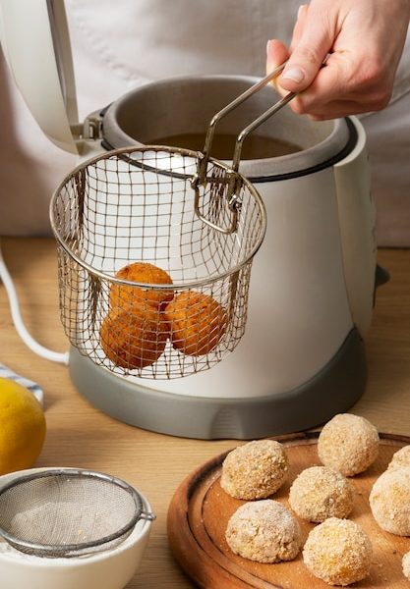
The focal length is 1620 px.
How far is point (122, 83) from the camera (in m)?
1.433
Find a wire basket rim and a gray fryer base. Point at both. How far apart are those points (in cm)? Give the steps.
Wire basket rim: pixel (159, 171), depth: about 114.2 cm
Gray fryer base: pixel (228, 411), depth: about 119.7 cm
Difference across the image: about 18.0 cm
Depth difference = 119.7 - 114.2 = 5.5 cm
Total distance = sqrt(difference across the image^2 + depth difference^2) = sqrt(18.0^2 + 5.5^2) = 18.8 cm
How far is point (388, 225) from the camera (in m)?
1.513
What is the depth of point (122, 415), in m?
1.226
